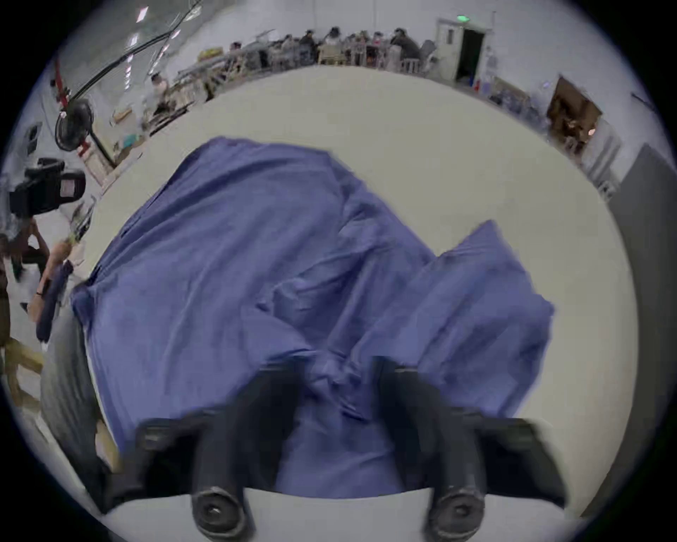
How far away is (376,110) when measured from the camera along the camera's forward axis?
0.332 m

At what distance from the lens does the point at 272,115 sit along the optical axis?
0.356m

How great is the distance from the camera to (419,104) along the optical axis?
36.5 centimetres

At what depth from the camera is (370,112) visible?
0.328m

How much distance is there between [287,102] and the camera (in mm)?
399
